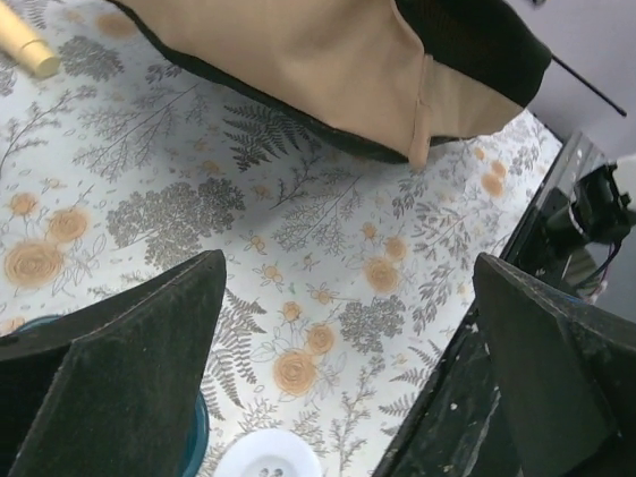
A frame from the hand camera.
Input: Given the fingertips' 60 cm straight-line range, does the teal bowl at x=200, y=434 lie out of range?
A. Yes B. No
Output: B
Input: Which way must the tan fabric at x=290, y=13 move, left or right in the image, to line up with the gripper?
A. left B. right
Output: B
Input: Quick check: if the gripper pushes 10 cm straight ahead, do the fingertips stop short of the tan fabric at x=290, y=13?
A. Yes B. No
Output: A
